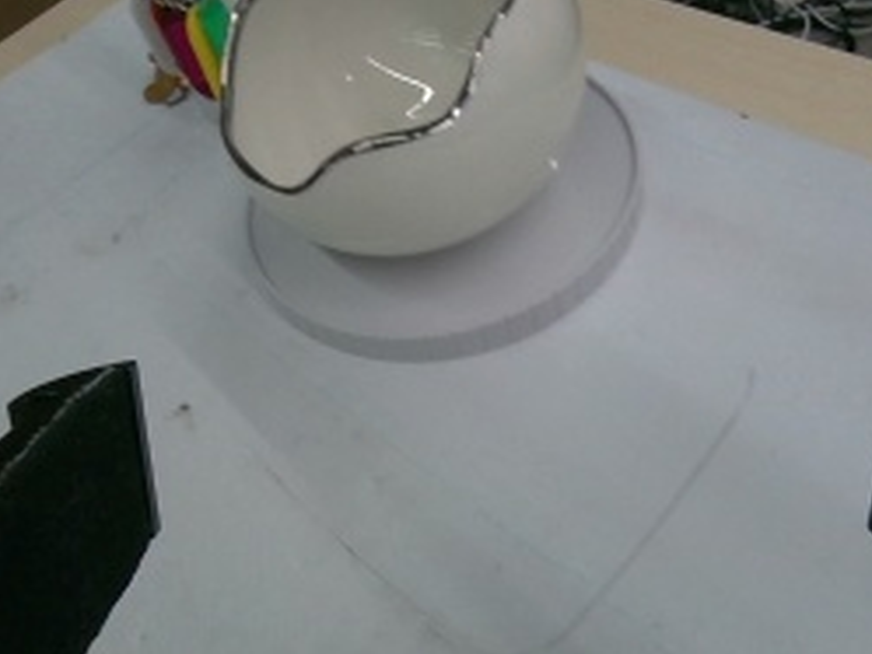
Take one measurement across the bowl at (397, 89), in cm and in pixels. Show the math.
Physical size ≈ 13.4 cm
Edges: (218, 99), (583, 99)
Size in the image = 583 - 218 = 365 px
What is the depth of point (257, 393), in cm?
29.5
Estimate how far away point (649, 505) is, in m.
0.238
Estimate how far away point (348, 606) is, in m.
0.241
